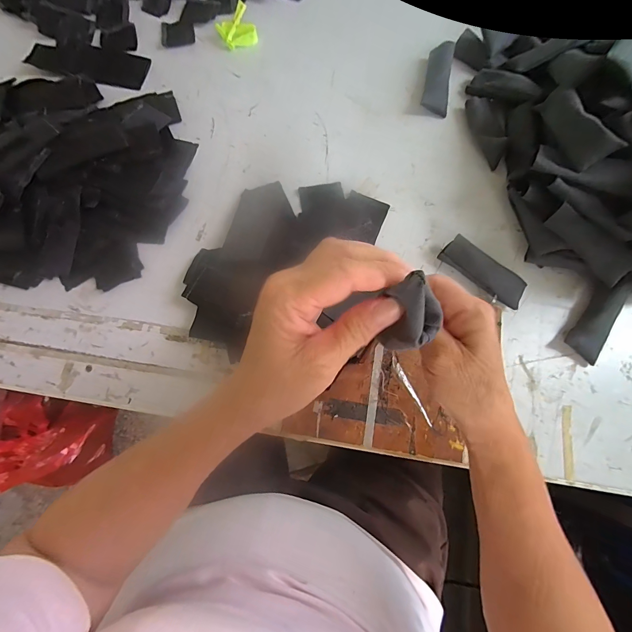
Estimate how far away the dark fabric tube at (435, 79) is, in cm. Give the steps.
Edges: (447, 40), (437, 116)
Real span ≈ 10.6 cm
Span in the image = √((447 − 437)² + (116 − 40)²) = 77 px
Focal length ≈ 330 px
Distance = focal length × real span ÷ span in the image = 330 × 10.6 ÷ 77 = 45.4 cm
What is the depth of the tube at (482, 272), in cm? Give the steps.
Edges: (447, 245), (521, 298)
Real span ≈ 10.7 cm
Span in the image = √((521 − 447)² + (298 − 245)²) = 91 px
Distance = focal length × real span ÷ span in the image = 330 × 10.7 ÷ 91 = 38.8 cm
